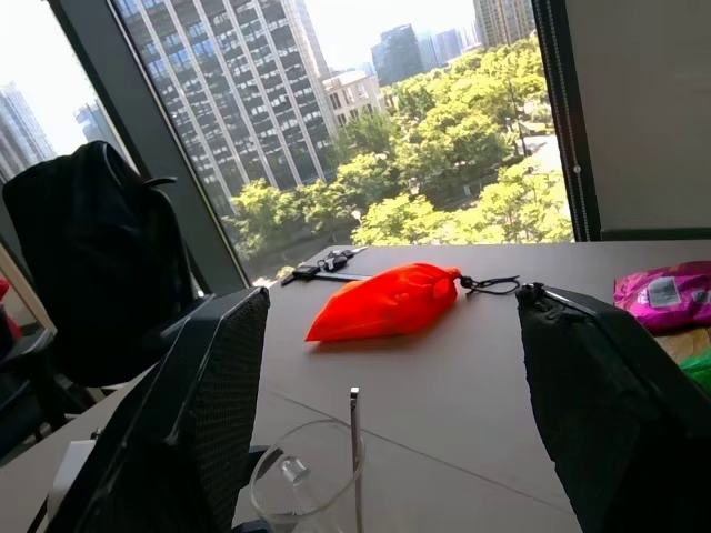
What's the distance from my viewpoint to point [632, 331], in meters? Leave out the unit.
0.070

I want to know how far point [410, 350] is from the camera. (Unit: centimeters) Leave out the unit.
50.6

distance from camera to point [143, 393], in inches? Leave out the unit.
2.5

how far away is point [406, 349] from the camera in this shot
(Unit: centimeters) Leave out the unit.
51.1

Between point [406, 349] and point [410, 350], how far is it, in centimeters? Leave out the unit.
0.7

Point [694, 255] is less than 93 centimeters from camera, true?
Yes

